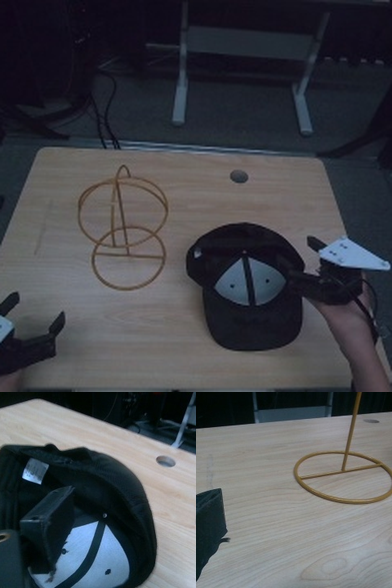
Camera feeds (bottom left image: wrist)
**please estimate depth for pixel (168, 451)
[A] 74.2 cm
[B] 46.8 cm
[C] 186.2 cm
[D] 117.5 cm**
B

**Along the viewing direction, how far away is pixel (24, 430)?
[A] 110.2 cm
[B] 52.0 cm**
B

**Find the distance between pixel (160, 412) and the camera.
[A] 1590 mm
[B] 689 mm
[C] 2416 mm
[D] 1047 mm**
A

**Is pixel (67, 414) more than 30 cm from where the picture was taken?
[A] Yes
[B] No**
A

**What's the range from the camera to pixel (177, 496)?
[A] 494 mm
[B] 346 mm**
B

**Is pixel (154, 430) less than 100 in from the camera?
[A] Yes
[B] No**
A

